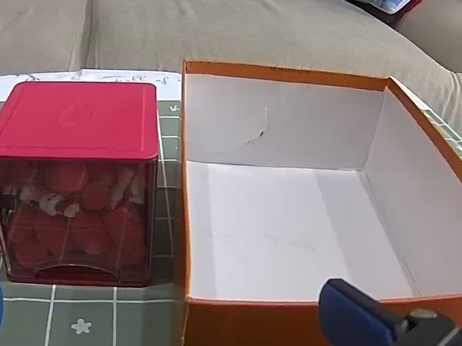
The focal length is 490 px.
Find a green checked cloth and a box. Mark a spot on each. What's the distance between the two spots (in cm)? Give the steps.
Green checked cloth: at (65, 343), depth ≈ 31.4 cm
Box: at (69, 153), depth ≈ 30.2 cm
Difference in the image plane ≈ 12.8 cm
Depth difference = 31.4 - 30.2 = 1.2 cm
Total distance = √(difference in the image plane² + depth difference²) = √(12.8² + 1.2²) = 12.9 cm
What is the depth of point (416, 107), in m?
0.390
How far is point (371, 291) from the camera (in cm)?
36.0
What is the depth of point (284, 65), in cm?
78.7
